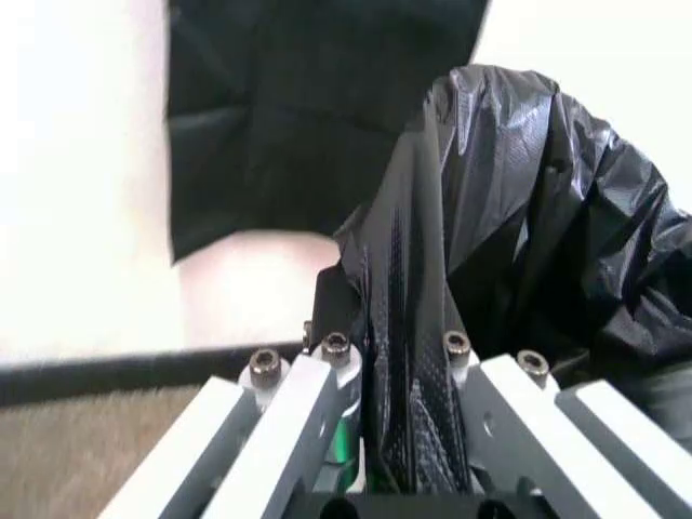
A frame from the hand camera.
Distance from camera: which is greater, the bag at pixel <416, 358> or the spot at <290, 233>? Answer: The spot at <290, 233>.
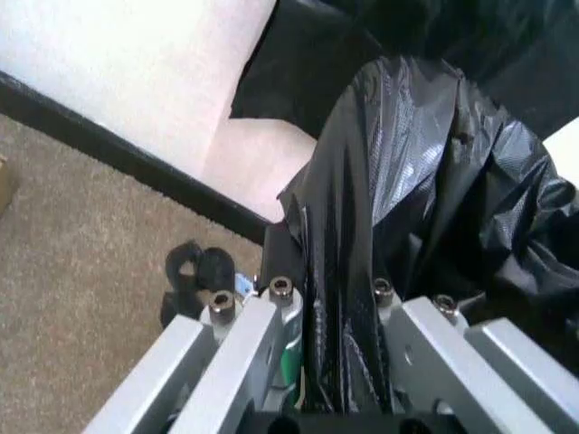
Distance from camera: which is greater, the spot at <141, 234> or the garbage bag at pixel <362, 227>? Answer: The spot at <141, 234>.
